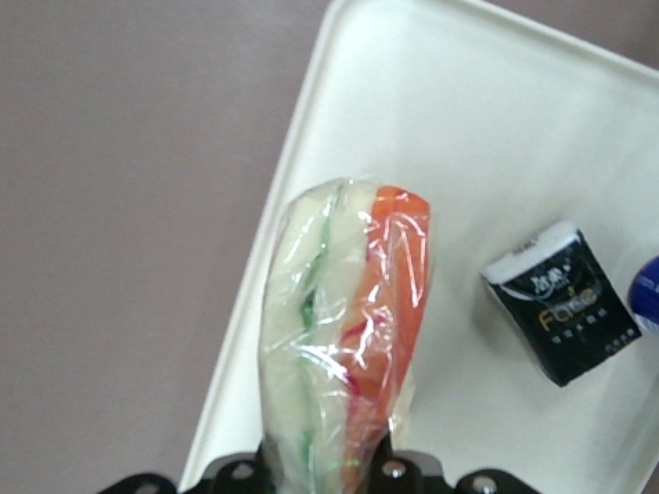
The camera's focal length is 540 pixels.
Operator: Looking at this photo, what's the depth of the small black box (inches)? Answer in JSON.
Robot: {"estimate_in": 10.3}
Operator: Is the surface at (103, 473) farther from the camera than the surface at (303, 249)? Answer in JSON.
Robot: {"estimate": true}
Operator: Determine the distance from the tray at (474, 158) to the surface at (121, 473). Answer in inches. Answer in JSON.
Robot: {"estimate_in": 11.0}
